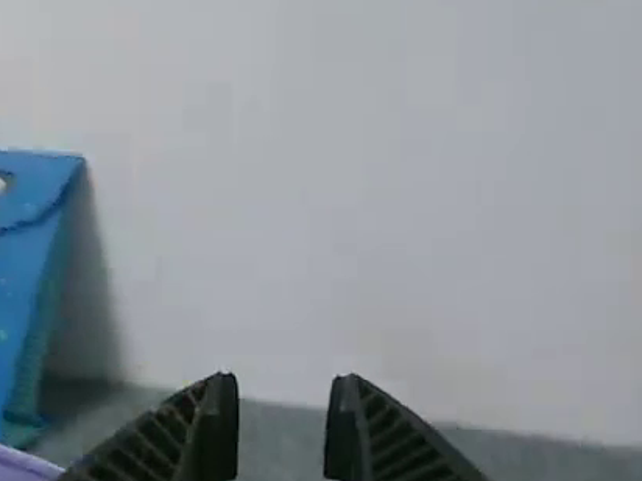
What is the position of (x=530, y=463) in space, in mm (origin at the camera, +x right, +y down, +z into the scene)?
(143, 152, 483)

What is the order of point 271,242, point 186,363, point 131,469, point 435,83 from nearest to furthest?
point 131,469
point 435,83
point 271,242
point 186,363

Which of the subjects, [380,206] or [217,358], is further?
[217,358]

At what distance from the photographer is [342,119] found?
1.606 ft

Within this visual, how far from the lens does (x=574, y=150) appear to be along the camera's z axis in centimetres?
44.0

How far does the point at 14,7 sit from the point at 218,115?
0.201m

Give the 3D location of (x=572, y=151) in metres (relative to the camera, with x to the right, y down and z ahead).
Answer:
(0.155, -0.055, 0.440)

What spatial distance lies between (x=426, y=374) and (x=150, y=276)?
0.246 m

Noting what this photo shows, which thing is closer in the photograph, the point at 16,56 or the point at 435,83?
the point at 435,83

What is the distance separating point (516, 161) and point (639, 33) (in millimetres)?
98

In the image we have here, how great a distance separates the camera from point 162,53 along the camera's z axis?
0.528 meters

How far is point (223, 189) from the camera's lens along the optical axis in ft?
1.783

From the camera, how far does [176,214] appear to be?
1.862 feet

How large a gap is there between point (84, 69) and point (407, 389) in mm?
359

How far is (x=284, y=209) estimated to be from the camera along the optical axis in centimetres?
52.8

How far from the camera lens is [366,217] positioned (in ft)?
1.656

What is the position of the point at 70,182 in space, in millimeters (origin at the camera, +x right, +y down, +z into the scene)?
(-208, -48, 579)

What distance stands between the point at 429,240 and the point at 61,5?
1.114ft

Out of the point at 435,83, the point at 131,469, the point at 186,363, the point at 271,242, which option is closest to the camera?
the point at 131,469

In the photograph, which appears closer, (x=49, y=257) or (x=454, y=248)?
(x=454, y=248)

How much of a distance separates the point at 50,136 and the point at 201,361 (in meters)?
0.232

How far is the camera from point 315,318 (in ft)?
1.798

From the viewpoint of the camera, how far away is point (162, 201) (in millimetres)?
569
